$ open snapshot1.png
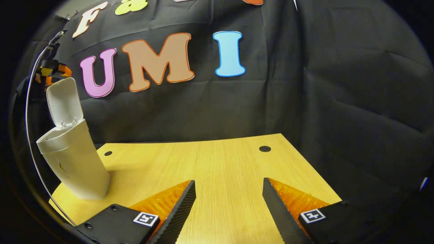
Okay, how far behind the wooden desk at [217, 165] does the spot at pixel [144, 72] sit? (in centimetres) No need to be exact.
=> 11
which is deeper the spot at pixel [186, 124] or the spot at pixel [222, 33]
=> spot at pixel [186, 124]
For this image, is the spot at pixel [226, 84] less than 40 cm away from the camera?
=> no
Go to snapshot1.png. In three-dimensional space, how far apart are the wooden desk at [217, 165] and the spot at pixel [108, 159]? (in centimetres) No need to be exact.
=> 56
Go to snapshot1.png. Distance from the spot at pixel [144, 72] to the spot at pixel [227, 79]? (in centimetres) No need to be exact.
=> 43
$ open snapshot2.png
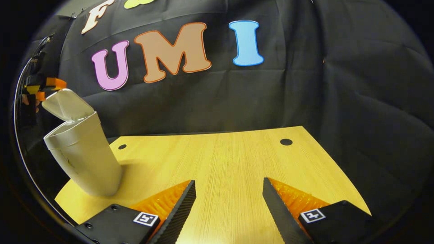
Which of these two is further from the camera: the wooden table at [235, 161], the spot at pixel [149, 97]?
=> spot at pixel [149, 97]
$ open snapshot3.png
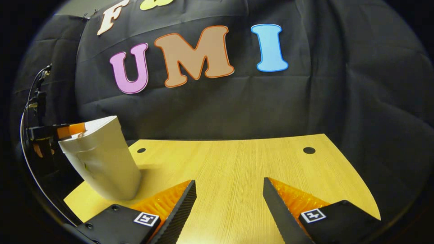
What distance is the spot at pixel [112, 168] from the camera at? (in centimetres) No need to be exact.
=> 32
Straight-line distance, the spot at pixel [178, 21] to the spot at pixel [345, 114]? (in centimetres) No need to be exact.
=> 105
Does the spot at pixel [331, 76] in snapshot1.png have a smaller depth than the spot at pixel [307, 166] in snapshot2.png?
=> no
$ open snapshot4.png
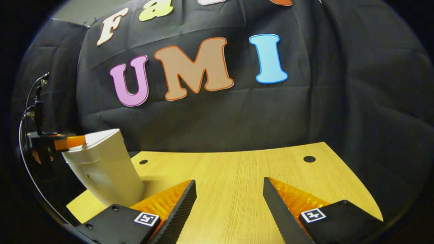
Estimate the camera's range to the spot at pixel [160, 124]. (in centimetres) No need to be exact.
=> 77
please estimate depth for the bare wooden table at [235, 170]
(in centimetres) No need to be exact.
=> 56
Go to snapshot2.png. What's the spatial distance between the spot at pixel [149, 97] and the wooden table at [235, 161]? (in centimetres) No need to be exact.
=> 57
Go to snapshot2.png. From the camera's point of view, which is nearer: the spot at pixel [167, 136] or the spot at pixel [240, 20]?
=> spot at pixel [240, 20]
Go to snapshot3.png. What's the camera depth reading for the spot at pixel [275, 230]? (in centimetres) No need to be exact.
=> 22
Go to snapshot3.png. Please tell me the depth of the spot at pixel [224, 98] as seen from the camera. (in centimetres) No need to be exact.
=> 69
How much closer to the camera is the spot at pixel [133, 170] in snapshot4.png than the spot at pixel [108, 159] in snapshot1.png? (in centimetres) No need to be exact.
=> 17
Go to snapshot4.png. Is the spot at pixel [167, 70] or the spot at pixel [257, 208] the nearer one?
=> spot at pixel [257, 208]
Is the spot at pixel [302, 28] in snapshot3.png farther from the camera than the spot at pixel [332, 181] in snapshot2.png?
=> yes
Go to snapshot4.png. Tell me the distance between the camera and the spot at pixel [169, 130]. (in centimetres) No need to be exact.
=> 78
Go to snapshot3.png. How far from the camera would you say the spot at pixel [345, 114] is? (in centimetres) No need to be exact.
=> 61
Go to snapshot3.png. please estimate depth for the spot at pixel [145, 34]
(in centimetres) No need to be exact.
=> 59
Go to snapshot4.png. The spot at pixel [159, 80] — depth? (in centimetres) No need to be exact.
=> 70
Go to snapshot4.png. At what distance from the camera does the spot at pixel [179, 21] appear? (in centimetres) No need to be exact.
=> 59
